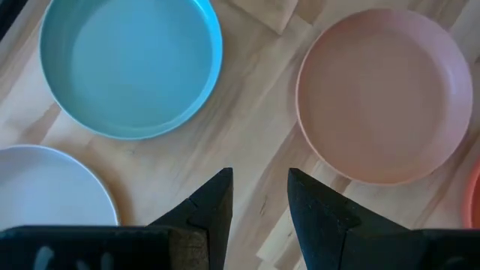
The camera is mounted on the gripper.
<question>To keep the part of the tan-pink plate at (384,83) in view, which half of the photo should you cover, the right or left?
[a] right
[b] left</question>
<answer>[b] left</answer>
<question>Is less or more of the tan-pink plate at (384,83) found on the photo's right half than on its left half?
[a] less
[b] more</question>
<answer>[b] more</answer>
